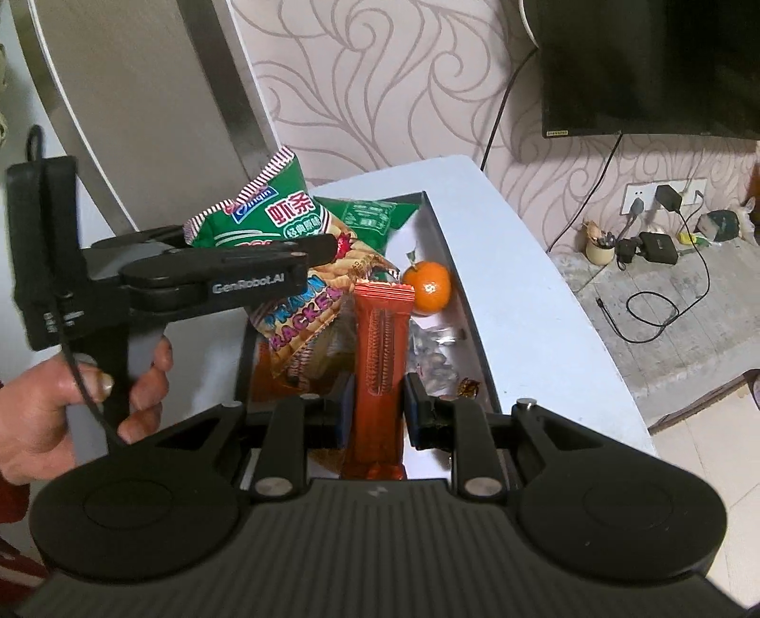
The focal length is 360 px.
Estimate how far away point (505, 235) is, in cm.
34.4
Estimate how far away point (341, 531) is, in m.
0.04
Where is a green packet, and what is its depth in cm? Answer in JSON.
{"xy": [373, 222], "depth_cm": 29.0}
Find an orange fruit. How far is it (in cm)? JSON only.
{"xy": [428, 277], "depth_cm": 27.0}
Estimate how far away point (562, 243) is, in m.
0.77
